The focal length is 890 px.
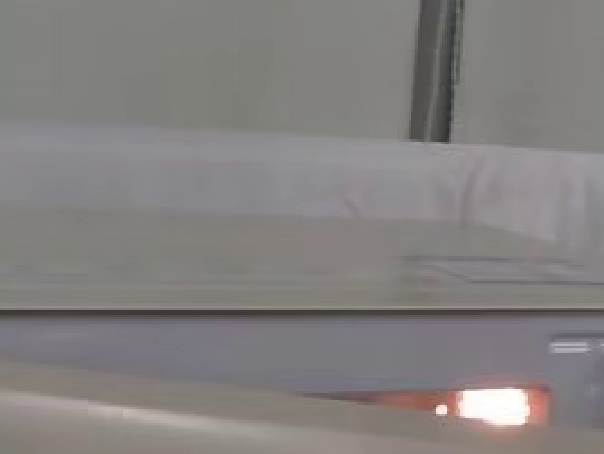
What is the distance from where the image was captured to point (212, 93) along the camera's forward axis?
84.7cm

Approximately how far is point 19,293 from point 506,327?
15.4 cm

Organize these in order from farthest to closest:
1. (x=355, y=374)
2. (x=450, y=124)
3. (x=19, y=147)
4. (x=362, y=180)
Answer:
1. (x=450, y=124)
2. (x=362, y=180)
3. (x=19, y=147)
4. (x=355, y=374)

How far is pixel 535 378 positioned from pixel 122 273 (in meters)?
0.145

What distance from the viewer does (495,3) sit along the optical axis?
3.026ft

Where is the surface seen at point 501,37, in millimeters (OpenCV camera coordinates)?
(209, -198, 930)

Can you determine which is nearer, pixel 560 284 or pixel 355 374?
pixel 355 374

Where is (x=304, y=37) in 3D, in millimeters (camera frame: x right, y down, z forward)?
(2, -185, 869)

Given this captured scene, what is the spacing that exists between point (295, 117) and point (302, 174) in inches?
10.20

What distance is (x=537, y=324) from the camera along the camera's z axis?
0.983ft

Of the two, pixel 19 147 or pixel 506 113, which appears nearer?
pixel 19 147

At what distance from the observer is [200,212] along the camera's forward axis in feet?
1.937

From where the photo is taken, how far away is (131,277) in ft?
1.000

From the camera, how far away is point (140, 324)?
25.1 cm

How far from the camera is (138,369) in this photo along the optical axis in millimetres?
248

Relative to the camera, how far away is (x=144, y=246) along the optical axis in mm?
390

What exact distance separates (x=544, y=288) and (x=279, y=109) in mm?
556

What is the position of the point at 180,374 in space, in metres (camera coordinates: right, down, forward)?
(-0.034, 0.042, 0.252)

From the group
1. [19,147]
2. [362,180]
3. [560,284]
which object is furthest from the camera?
[362,180]

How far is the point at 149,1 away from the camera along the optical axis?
0.817 meters

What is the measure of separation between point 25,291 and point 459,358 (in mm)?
136

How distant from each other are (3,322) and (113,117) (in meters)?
0.600

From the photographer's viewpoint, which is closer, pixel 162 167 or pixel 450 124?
pixel 162 167
